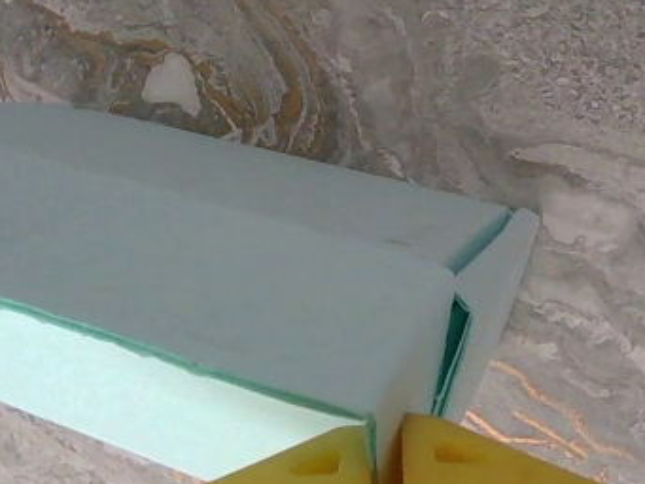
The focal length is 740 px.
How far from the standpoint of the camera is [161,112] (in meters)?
0.241

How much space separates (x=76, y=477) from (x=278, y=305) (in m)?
0.194

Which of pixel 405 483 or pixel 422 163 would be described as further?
pixel 422 163

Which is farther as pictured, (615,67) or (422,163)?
(422,163)

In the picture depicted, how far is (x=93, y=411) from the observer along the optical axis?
112 millimetres

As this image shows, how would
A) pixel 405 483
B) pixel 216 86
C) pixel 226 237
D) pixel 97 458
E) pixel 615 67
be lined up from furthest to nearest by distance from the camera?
pixel 97 458 → pixel 216 86 → pixel 615 67 → pixel 226 237 → pixel 405 483

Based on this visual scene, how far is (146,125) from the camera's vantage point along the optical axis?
0.233 m

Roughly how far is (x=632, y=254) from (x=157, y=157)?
0.125 metres

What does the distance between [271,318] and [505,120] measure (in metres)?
0.125

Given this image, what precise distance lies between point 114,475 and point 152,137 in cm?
12.3

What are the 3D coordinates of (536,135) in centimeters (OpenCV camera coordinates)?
(5.9, -3.0, 19.9)

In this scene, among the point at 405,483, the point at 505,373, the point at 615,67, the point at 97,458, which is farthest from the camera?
the point at 97,458

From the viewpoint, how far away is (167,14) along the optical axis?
0.235 meters

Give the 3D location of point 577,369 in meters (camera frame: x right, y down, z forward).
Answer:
(0.071, 0.035, 0.203)

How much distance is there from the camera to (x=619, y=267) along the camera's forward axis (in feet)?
0.642

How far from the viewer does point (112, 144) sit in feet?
0.585

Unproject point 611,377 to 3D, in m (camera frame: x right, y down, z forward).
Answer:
(0.079, 0.037, 0.200)

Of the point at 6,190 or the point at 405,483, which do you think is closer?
the point at 405,483

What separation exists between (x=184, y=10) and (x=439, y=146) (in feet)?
0.306

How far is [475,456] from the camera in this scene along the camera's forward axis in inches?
3.19

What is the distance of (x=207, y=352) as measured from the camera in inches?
3.69

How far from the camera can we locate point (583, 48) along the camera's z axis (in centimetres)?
19.2

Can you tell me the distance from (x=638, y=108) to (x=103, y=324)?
0.151 metres
